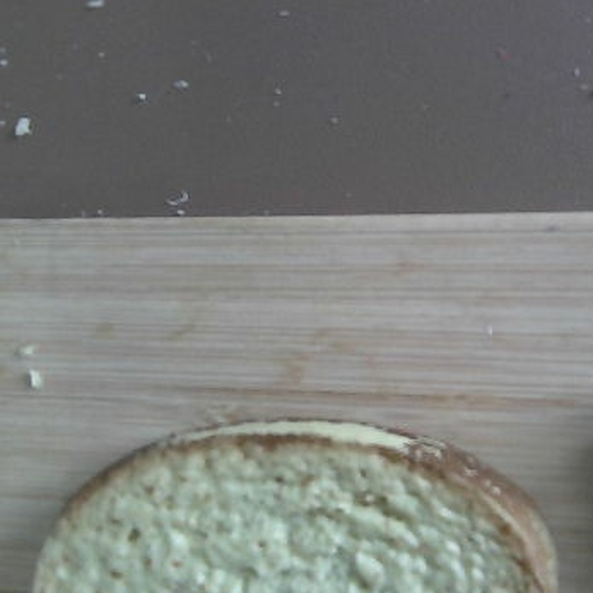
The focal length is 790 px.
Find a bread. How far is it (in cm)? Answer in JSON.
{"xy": [351, 573], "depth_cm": 14.9}
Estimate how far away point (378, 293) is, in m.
0.169
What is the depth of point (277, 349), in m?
0.172
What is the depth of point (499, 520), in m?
0.145
